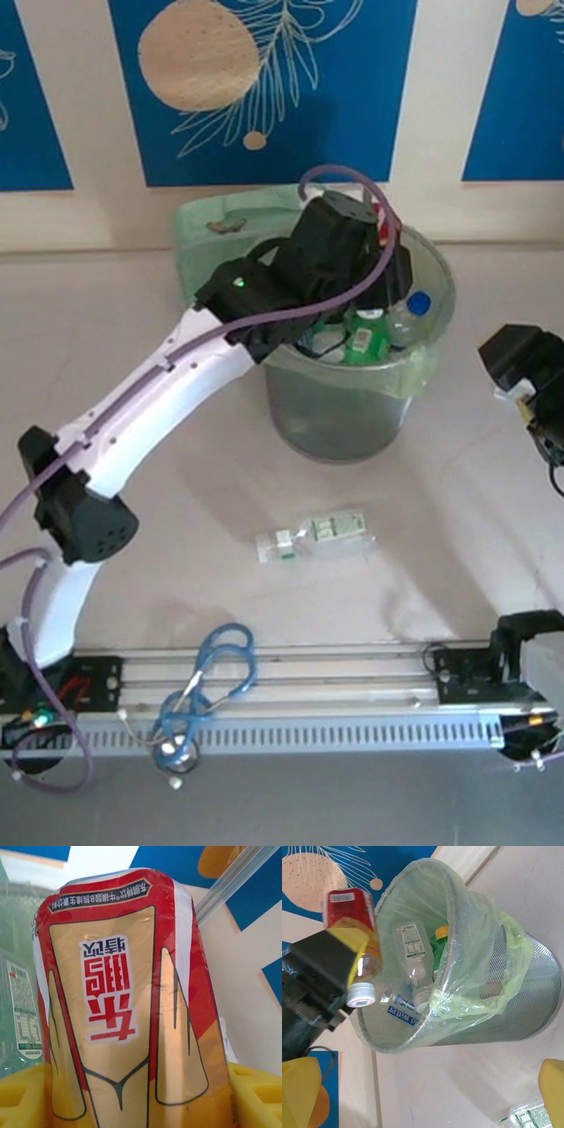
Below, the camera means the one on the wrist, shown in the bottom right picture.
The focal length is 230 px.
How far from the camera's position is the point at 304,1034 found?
0.693 ft

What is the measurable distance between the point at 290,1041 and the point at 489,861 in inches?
24.07

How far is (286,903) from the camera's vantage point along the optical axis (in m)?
0.626

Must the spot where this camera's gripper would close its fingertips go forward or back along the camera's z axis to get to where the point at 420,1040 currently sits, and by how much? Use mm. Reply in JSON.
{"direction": "forward", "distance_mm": 152}

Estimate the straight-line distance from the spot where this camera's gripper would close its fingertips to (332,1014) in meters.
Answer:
0.153

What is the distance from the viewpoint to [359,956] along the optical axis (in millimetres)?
219

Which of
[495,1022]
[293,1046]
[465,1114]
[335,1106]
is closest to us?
[293,1046]

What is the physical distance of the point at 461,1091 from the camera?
0.540 m

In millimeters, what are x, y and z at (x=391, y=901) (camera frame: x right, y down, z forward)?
(-53, -140, 380)

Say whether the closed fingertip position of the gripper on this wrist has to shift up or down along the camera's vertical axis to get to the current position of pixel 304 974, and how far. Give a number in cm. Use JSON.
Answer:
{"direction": "up", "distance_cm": 4.4}

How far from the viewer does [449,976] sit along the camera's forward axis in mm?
213

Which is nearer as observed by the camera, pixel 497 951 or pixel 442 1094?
pixel 497 951

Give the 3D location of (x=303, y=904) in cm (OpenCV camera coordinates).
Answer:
(-33.0, -22.8, 63.7)

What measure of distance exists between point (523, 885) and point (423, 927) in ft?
0.873

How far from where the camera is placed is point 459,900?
229mm

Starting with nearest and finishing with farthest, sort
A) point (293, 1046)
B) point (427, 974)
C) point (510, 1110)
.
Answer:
point (293, 1046)
point (427, 974)
point (510, 1110)

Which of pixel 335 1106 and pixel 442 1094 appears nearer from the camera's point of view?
pixel 442 1094

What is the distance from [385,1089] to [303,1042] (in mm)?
703

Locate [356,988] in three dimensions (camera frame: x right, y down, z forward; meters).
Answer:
(-0.072, 0.001, 0.253)

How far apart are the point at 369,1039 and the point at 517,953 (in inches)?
9.46

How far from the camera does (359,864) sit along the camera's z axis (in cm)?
57.3

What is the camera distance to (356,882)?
612 mm

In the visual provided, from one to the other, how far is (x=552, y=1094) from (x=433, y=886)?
0.995 ft

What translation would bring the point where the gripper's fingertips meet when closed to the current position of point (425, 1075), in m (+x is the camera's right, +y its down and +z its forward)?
(0.005, 0.220, 0.567)

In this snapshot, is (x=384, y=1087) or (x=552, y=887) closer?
(x=552, y=887)

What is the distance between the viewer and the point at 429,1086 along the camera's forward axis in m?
0.639

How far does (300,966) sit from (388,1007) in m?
0.198
